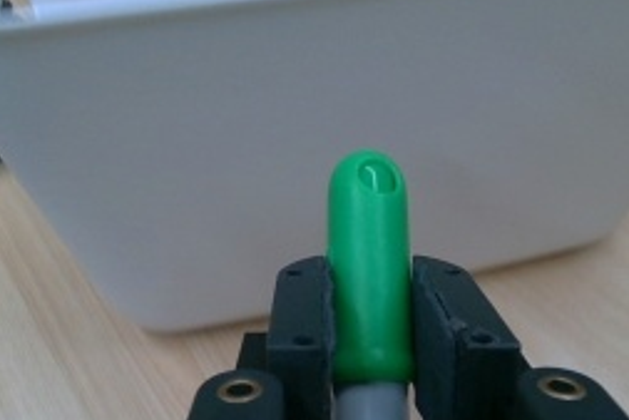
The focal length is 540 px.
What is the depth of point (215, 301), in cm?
21.2
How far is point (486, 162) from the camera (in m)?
0.181
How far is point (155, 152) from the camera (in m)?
0.146
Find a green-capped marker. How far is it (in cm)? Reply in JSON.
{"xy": [366, 254], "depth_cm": 10.1}
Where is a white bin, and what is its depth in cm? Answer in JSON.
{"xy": [172, 95], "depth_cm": 13.3}
